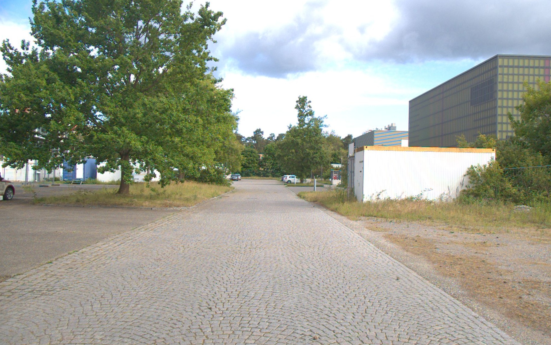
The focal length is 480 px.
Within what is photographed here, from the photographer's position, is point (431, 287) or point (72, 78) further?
point (72, 78)

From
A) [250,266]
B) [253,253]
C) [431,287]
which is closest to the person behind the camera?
[431,287]

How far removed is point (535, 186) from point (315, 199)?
12003 mm

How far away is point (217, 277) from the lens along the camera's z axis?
287 inches

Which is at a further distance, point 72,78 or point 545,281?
point 72,78

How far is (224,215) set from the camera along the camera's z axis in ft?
62.9

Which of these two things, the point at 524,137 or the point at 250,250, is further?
the point at 524,137

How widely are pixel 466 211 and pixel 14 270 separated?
1621cm

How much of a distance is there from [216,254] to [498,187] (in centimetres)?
1622

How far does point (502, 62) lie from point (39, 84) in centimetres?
3211

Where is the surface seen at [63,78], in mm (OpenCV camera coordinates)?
(-8899, -3732, 20145)

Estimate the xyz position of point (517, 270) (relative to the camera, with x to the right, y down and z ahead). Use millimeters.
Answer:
(4086, 1583, 8014)

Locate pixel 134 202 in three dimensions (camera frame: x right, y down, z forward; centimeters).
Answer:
(-636, 128, 2162)

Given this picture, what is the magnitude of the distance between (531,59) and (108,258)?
36.7m

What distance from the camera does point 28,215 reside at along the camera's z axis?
1731cm

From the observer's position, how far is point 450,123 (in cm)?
4534

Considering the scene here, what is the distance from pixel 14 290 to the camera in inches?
254

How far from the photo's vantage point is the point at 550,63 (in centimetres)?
3613

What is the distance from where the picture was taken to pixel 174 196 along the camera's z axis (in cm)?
2570

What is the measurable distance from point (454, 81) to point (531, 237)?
3522 cm

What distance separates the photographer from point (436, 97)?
49.3m

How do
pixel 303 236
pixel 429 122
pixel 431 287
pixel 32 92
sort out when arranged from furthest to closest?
pixel 429 122, pixel 32 92, pixel 303 236, pixel 431 287

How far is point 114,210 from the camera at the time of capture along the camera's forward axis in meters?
20.4
